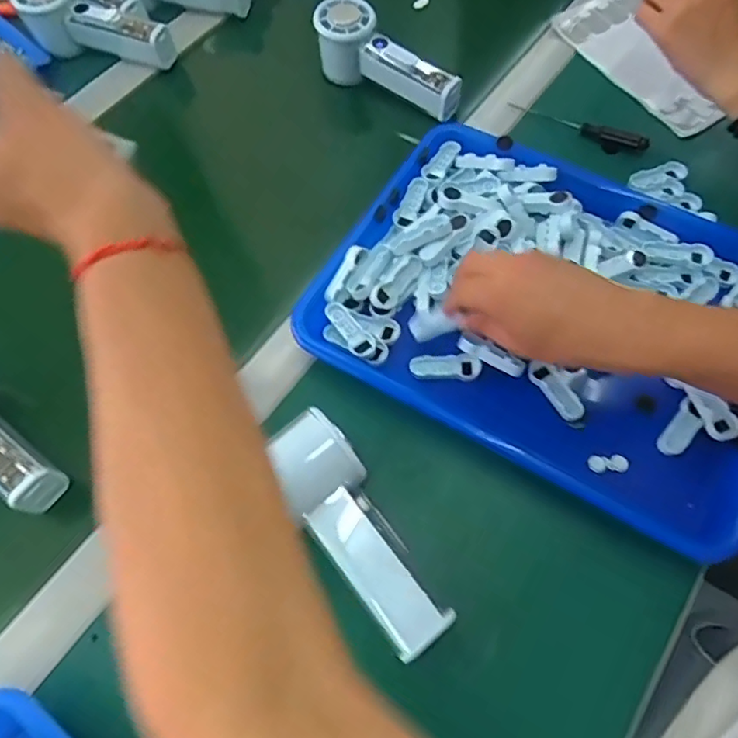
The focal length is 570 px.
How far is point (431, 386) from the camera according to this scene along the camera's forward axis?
416mm

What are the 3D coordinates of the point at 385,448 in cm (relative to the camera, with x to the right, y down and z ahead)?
(1.2, 5.6, 41.1)

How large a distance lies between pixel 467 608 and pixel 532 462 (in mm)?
104

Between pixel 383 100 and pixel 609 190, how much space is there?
241 mm

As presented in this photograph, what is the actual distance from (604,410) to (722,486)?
87 millimetres

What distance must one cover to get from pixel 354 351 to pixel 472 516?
143 millimetres

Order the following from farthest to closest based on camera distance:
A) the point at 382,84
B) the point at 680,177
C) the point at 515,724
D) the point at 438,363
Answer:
the point at 382,84
the point at 680,177
the point at 438,363
the point at 515,724

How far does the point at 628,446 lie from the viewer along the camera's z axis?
1.273 ft

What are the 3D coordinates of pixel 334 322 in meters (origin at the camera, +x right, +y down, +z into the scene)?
(-0.025, -0.035, 0.429)

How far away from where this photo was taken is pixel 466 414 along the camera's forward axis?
1.329 feet

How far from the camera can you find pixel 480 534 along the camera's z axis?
38.9 cm

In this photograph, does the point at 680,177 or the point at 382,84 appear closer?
the point at 680,177

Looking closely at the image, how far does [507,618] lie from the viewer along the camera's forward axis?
37.5 centimetres

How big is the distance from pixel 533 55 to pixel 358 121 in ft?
0.686

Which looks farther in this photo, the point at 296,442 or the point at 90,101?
the point at 90,101

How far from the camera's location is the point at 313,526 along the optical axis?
14.10 inches

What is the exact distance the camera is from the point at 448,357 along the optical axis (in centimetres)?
42.1

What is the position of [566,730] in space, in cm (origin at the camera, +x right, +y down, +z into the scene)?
(11.8, 21.6, 34.7)

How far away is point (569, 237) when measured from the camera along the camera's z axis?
432 millimetres

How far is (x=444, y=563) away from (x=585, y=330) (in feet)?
0.594

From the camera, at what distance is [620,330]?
12.24 inches

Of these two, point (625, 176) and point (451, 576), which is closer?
point (451, 576)

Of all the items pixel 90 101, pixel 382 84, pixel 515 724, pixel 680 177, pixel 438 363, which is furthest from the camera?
pixel 90 101
